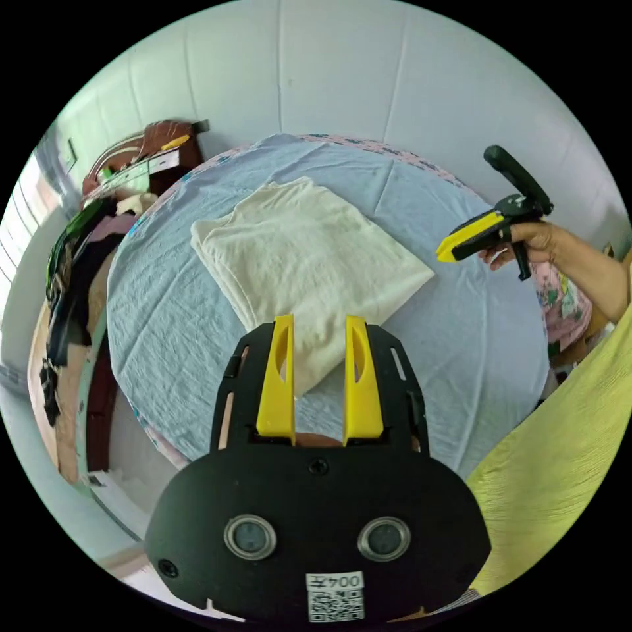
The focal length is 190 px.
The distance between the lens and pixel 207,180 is 48.7 centimeters.
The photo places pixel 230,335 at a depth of 28.8 centimeters.
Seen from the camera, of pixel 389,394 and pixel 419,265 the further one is pixel 419,265.
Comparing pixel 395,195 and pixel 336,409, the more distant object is pixel 395,195.
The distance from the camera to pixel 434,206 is 49.0 centimeters.
